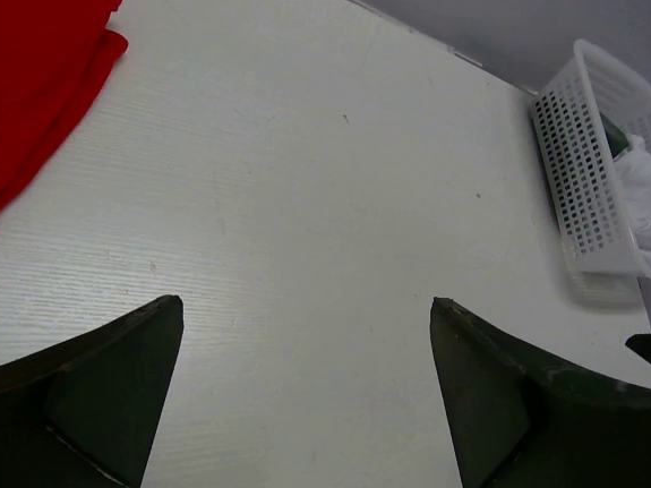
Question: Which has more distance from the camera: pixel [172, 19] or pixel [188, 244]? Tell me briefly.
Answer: Probably pixel [172, 19].

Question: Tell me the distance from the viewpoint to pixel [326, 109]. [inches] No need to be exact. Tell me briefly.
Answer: Around 18 inches.

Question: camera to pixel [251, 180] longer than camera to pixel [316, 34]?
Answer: no

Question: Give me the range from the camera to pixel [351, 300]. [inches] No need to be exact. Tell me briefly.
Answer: Around 16 inches.

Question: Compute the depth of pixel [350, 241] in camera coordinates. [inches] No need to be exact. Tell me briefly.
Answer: Somewhere near 17 inches.

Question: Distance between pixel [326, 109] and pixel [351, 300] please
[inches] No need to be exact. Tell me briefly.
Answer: Estimated: 8 inches.

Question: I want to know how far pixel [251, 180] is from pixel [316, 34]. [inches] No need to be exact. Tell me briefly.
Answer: Somewhere around 8 inches.

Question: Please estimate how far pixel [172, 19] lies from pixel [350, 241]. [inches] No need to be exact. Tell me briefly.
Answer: Close to 10 inches.

